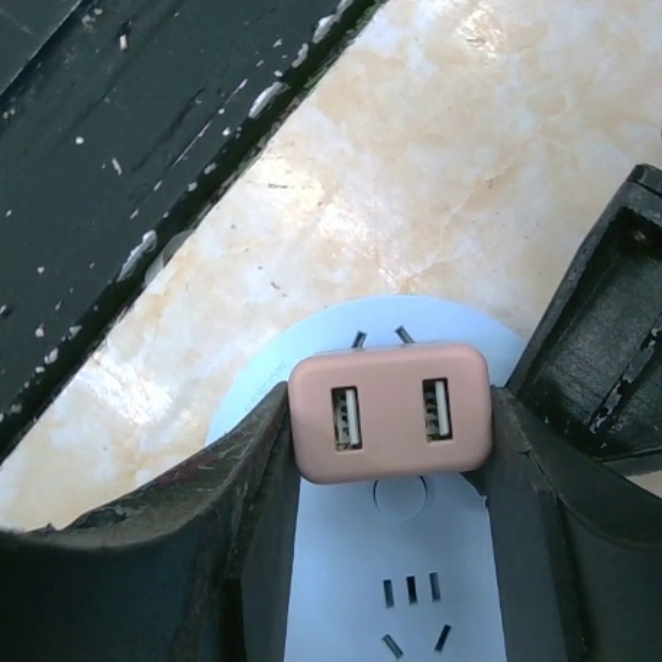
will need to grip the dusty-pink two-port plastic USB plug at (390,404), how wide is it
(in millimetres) 26
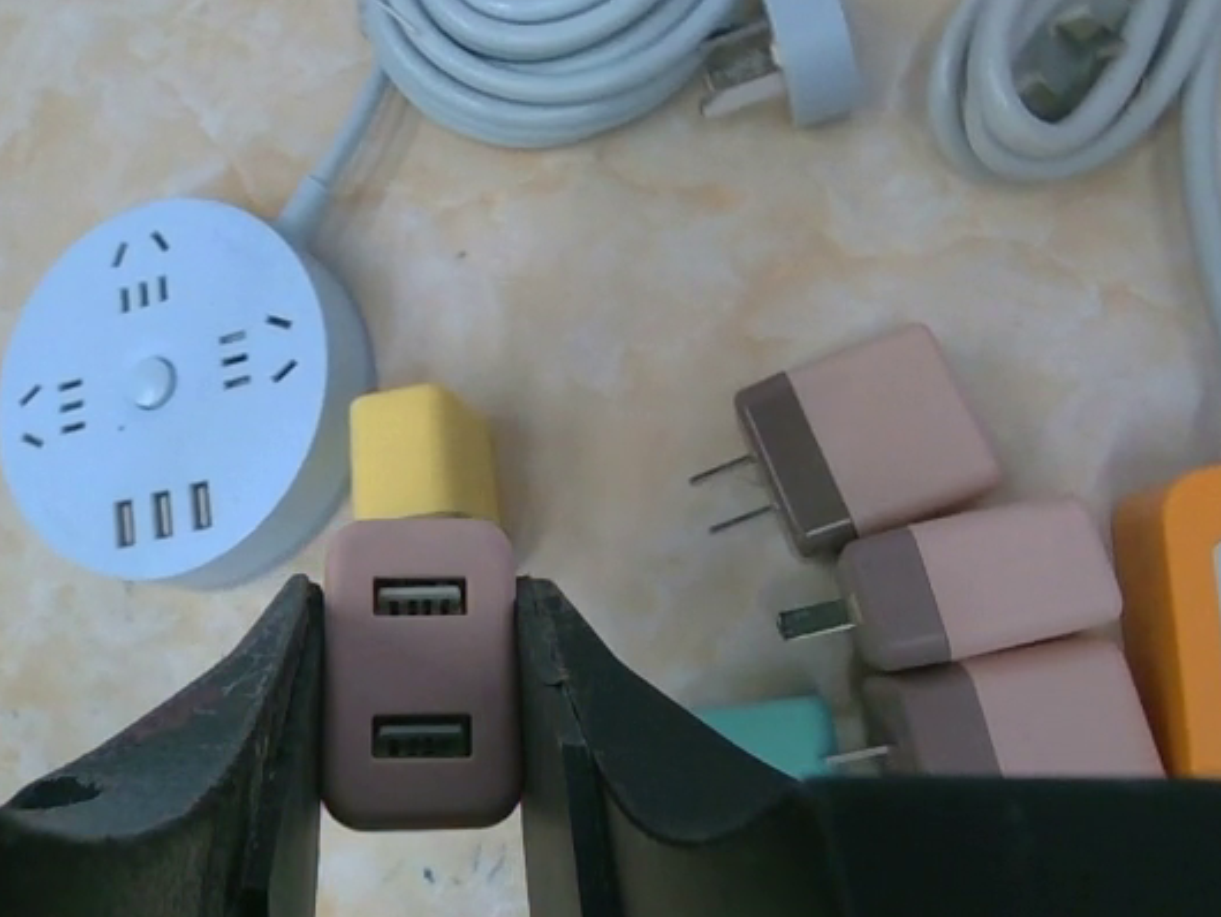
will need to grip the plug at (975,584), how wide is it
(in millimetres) 26
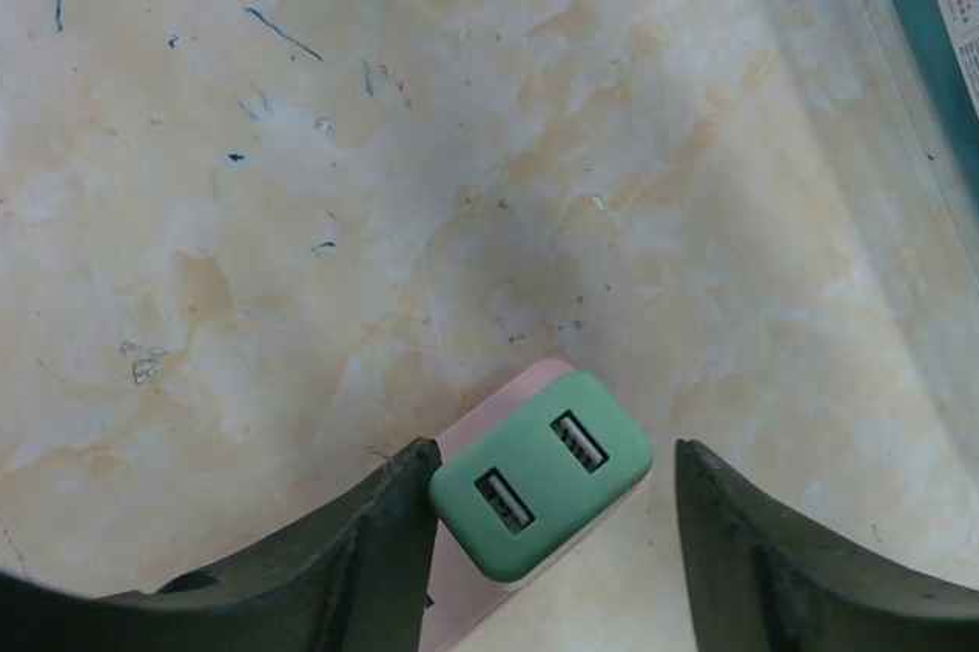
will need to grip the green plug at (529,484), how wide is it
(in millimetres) 26
